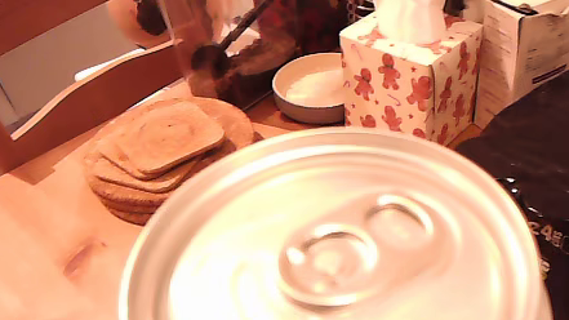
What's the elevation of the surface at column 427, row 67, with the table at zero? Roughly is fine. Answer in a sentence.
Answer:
It's 120 millimetres up.
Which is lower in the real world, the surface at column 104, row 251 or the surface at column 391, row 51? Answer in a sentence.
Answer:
The surface at column 104, row 251 is lower.
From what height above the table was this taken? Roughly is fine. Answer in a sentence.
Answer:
It's 396 millimetres up.
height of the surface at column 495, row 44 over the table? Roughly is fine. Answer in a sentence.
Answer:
Its height is 111 millimetres.
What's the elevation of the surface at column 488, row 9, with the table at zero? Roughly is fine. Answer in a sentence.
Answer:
It's 142 millimetres up.
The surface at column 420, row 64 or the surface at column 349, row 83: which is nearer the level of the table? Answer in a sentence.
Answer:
The surface at column 349, row 83 is lower.
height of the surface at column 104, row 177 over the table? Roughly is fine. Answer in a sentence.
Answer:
It's 36 millimetres up.
